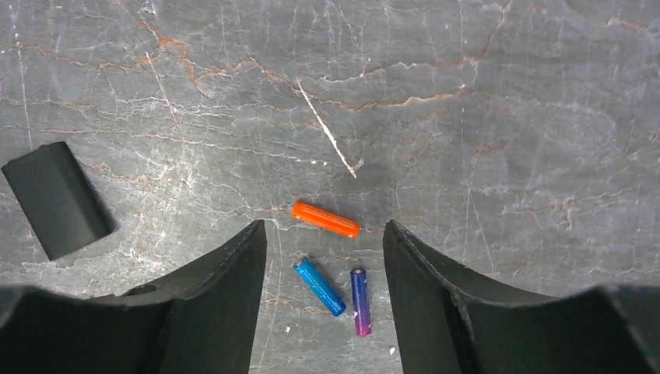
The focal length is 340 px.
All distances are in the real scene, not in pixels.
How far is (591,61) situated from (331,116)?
6.62 inches

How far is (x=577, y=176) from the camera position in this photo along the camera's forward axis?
0.220m

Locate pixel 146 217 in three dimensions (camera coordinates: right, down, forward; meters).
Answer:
(-0.113, 0.018, 0.207)

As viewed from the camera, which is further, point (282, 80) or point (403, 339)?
point (282, 80)

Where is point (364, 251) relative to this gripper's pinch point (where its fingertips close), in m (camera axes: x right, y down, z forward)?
(0.025, 0.024, 0.069)

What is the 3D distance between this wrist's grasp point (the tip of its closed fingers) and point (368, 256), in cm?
8.0

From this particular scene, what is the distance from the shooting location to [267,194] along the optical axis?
21.0 cm

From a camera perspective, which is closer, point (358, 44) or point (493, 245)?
point (358, 44)

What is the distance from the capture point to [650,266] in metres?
0.232

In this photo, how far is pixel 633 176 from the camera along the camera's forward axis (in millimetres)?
223

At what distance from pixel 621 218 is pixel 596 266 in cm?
3.7

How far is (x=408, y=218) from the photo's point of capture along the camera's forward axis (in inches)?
8.55

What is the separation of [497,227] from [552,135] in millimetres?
68

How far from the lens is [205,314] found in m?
0.074

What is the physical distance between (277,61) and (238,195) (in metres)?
0.085

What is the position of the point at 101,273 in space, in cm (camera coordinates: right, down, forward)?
(-14.3, 5.4, 21.1)

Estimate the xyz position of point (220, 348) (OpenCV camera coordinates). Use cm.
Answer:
(-2.7, 4.1, 8.5)

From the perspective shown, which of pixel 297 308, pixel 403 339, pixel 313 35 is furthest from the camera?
pixel 297 308

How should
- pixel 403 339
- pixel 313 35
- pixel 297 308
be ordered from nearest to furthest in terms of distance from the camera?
pixel 403 339 → pixel 313 35 → pixel 297 308

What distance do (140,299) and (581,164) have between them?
0.258 m

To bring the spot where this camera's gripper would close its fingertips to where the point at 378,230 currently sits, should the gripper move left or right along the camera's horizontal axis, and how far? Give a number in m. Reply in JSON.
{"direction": "right", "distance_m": 0.034}

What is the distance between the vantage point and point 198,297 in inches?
2.78

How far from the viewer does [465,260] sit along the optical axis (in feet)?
0.733

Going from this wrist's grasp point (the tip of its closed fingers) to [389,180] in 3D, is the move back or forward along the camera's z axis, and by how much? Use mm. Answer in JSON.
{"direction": "forward", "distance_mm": 64}

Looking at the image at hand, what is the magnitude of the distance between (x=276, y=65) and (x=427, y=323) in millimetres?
167

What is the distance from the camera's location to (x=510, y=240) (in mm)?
224

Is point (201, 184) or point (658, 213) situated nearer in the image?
point (201, 184)
